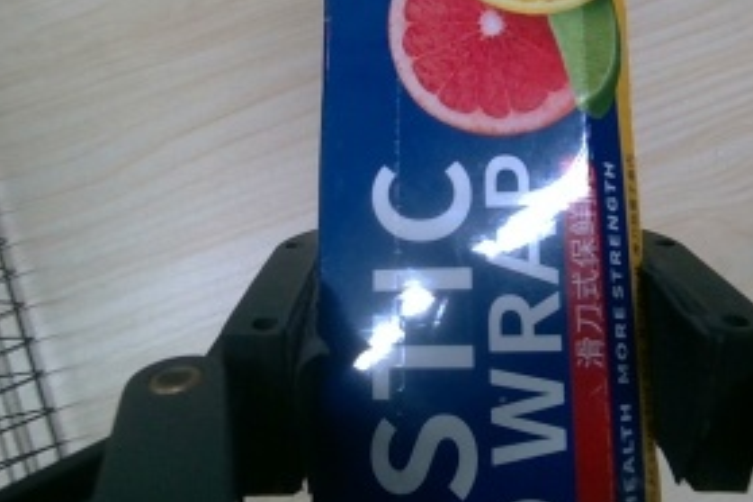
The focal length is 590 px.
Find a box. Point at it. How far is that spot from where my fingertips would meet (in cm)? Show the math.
Where the fingertips would meet: pixel (468, 274), depth ≈ 11.4 cm
Box: pixel (484, 454), depth ≈ 7.7 cm
Ahead = object depth - fingertip depth = 7.7 - 11.4 = -3.7 cm
Right of the fingertips ≈ -0.1 cm
Down from the fingertips ≈ 2.1 cm
Distance = √(ahead² + right² + down²) = √((-3.7)² + (-0.1)² + 2.1²) = 4.3 cm
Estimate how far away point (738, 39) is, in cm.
25.6
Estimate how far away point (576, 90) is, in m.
0.085
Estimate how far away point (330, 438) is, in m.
0.079
